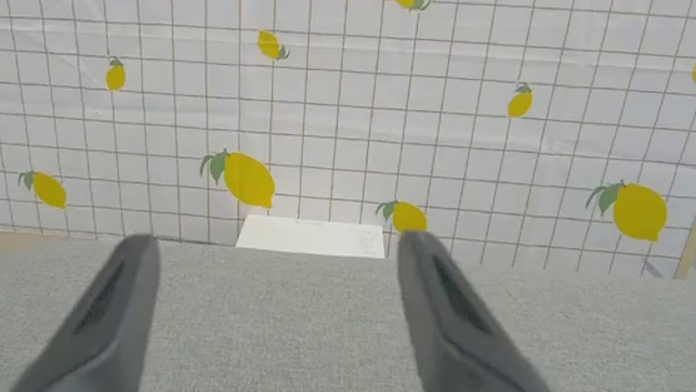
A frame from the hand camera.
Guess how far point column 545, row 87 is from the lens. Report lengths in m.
0.90 m

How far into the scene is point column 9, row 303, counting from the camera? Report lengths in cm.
38 cm

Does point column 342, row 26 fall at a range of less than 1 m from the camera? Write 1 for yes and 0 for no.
1

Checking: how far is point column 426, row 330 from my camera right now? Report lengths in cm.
10 cm

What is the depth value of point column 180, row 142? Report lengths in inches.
36 in

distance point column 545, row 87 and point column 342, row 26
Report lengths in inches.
11 in

